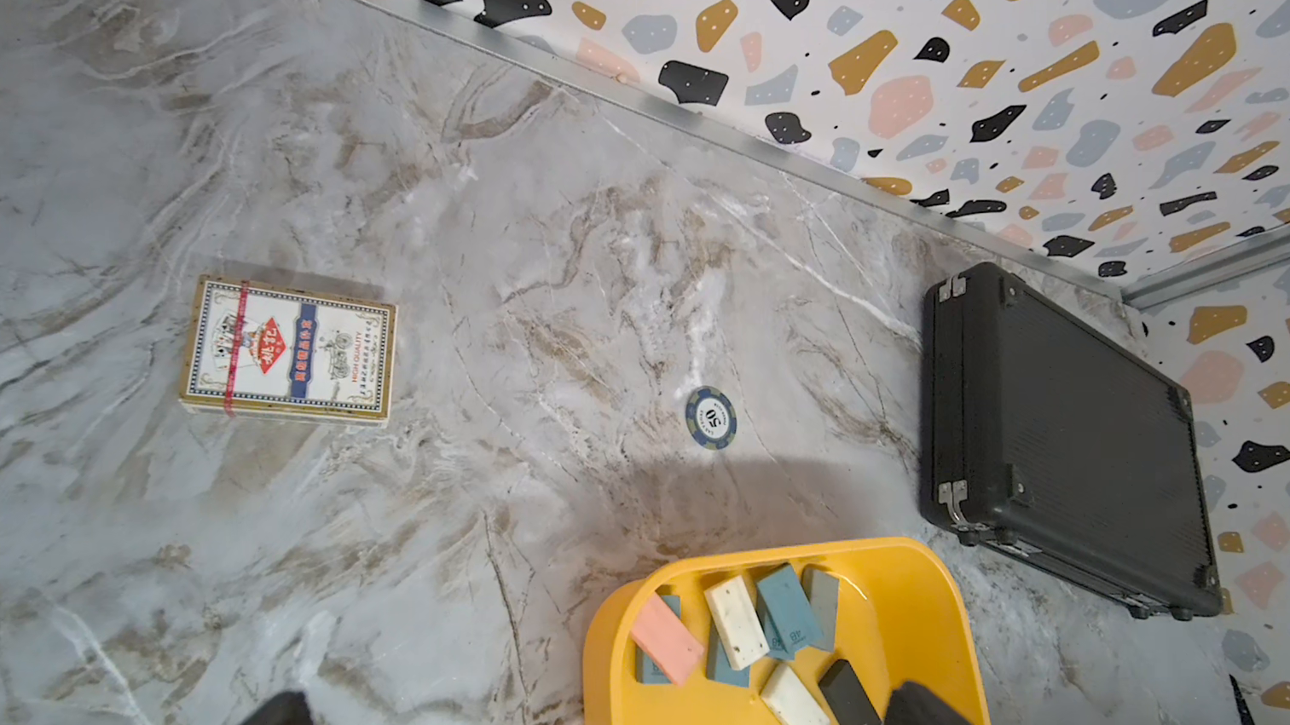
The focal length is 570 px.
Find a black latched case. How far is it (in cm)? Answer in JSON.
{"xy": [1061, 474], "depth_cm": 43.5}
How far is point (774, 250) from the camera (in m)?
0.46
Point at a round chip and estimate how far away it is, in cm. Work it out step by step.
Position in the image: (708, 415)
Edge pixels: (696, 389), (725, 446)
Span in the image = √((725 − 696)² + (446 − 389)²) = 64 px
Physical span ≈ 4.1 cm
Distance from the camera = focal length × physical span / span in the image = 570 × 4.1 / 64 = 36.5 cm
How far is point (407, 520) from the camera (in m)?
0.29
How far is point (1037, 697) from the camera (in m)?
0.46
